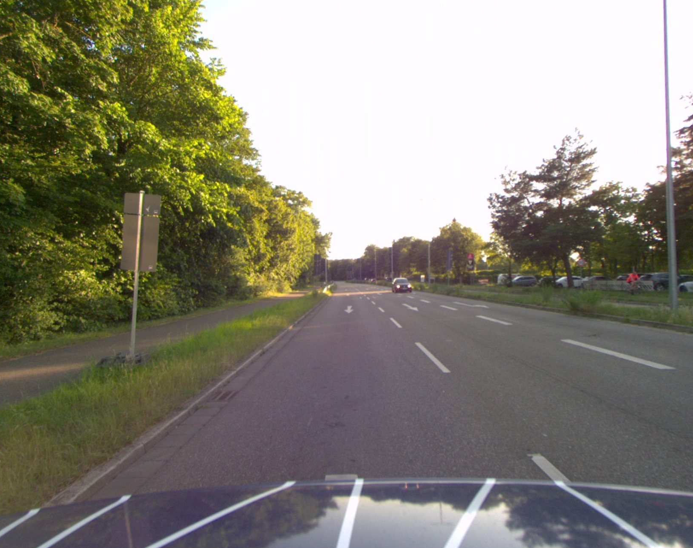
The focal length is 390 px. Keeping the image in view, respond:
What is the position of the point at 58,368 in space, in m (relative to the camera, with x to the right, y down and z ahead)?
(-5.37, 1.78, 7.43)

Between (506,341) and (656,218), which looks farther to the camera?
(656,218)

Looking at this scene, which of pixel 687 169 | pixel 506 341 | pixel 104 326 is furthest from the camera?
pixel 687 169

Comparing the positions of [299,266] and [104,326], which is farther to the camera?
[299,266]

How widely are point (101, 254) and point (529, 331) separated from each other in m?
13.4

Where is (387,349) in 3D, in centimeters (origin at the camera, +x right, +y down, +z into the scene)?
(98, 179, 905)

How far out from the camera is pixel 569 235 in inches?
1327

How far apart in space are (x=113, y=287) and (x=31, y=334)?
330cm

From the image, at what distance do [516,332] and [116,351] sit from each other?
10230 mm

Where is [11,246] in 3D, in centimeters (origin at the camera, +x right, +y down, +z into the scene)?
(-744, -60, 898)

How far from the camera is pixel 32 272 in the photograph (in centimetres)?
959

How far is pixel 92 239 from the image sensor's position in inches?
476

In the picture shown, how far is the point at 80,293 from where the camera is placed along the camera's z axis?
433 inches

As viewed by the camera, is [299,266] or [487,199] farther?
[299,266]

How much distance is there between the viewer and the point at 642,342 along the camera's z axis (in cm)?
877

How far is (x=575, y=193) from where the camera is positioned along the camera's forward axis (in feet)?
115

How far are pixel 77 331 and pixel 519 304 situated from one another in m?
17.8

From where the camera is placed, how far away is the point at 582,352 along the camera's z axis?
784 cm

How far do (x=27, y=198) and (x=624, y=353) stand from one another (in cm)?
1404

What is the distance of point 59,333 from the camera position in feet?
36.2

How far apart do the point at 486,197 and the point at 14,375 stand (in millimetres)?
37879

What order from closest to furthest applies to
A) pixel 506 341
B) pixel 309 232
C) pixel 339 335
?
1. pixel 506 341
2. pixel 339 335
3. pixel 309 232

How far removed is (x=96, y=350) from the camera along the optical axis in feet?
30.2
